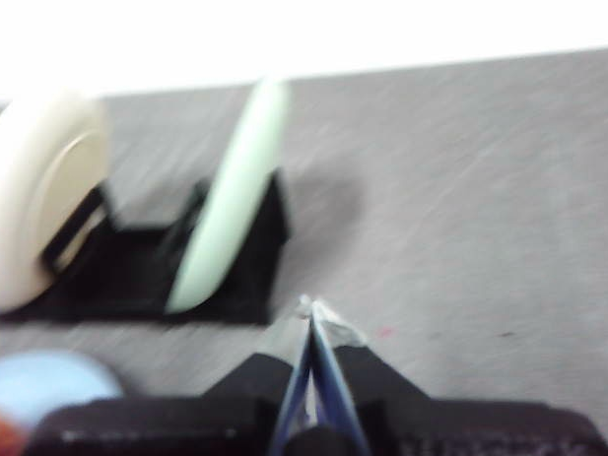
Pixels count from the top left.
which nearer the surface at [458, 248] or the white plate at [38, 198] = The white plate at [38, 198].
sensor-to-surface at [531, 396] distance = 29.2 cm.
measured depth of the green plate at [231, 198] = 26.4 cm.
